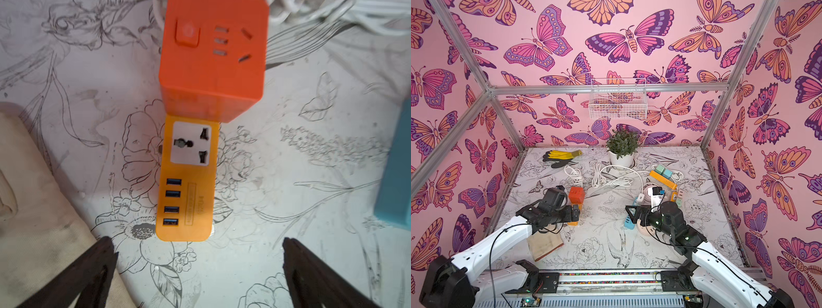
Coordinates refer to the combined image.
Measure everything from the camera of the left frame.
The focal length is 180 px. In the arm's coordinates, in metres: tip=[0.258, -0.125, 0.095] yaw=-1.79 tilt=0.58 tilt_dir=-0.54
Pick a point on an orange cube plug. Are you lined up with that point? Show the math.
Orange cube plug: pixel (212, 56)
Where the gripper would land: (189, 221)
Gap right in the picture ≈ 0.005 m
Gap up in the picture ≈ 0.095 m
Picture right, in the arm's axes = (cos(yaw), sin(yaw)) = (cos(-1.79), sin(-1.79)) = (-0.217, -0.976)
Picture up, in the arm's axes = (-sin(yaw), cos(yaw)) = (0.976, -0.217)
Move = gap right × picture right + gap up × picture up = 0.005 × (-0.217, -0.976) + 0.095 × (0.976, -0.217) = (0.092, -0.025) m
Target = tip + move = (0.258, -0.125) + (0.092, -0.025) = (0.350, -0.150) m
Length of the move = √(0.092² + (-0.025)²) = 0.095 m
Lined up (within 0.02 m)? 0.095 ≥ 0.02, so no
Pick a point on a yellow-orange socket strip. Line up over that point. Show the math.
Yellow-orange socket strip: pixel (188, 178)
Where the gripper would land: (189, 221)
Gap right in the picture ≈ -0.001 m
Gap up in the picture ≈ 0.031 m
Picture right, in the arm's axes = (cos(yaw), sin(yaw)) = (cos(-1.79), sin(-1.79)) = (-0.217, -0.976)
Picture up, in the arm's axes = (-sin(yaw), cos(yaw)) = (0.976, -0.217)
Move = gap right × picture right + gap up × picture up = -0.001 × (-0.217, -0.976) + 0.031 × (0.976, -0.217) = (0.030, -0.006) m
Target = tip + move = (0.258, -0.125) + (0.030, -0.006) = (0.288, -0.131) m
Length of the move = √(0.030² + (-0.006)²) = 0.031 m
Lined up to begin with (within 0.02 m)? 0.031 ≥ 0.02, so no
